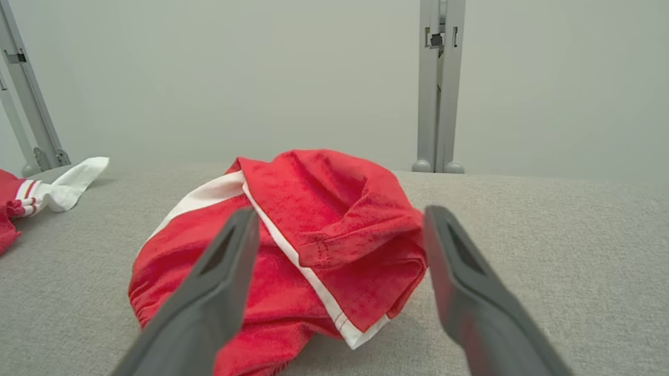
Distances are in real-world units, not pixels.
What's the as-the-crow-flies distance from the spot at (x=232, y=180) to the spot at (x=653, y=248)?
It comes to 35.3 cm.

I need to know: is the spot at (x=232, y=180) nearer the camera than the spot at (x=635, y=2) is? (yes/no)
yes

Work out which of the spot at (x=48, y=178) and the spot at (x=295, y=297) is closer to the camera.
The spot at (x=295, y=297) sits closer.

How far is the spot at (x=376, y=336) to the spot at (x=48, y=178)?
I'd say 57.7 cm.

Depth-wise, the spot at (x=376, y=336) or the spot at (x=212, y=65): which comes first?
Should be the spot at (x=376, y=336).

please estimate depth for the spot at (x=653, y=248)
It's roughly 35.1 cm from the lens.

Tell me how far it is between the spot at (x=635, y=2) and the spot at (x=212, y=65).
I get 78.5 cm.

